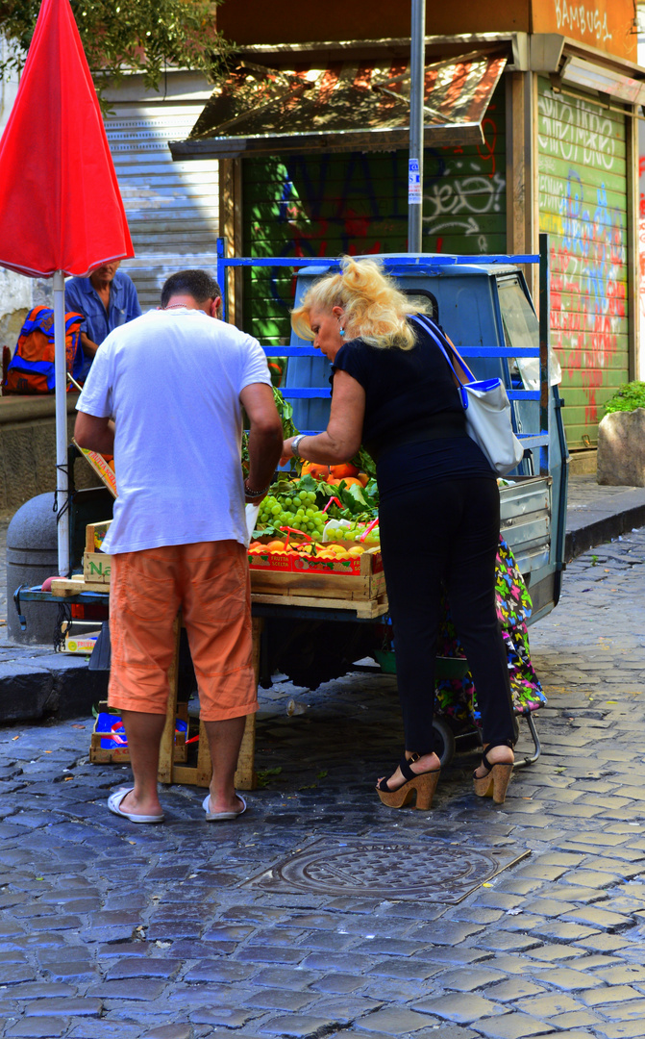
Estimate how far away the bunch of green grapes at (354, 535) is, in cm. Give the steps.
Opposite edges: (322, 533), (379, 534)
Real span ≈ 21.3 cm
Span in pixels = √((379 − 322)² + (534 − 533)²) = 57 px
Focal length ≈ 2550 px
Depth = focal length × real span / span in pixels = 2550 × 21.3 / 57 = 952.9 cm
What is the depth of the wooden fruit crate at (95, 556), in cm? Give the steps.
Opposite edges: (97, 522), (96, 591)
Real span ≈ 25.6 cm
Span in pixels = √((97 − 96)² + (591 − 522)²) = 69 px
Depth = focal length × real span / span in pixels = 2550 × 25.6 / 69 = 946.1 cm
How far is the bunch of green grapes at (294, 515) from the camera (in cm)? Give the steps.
Opposite edges: (257, 516), (326, 516)
Real span ≈ 27.1 cm
Span in pixels = 326 − 257 = 69 px
Depth = focal length × real span / span in pixels = 2550 × 27.1 / 69 = 1001.5 cm
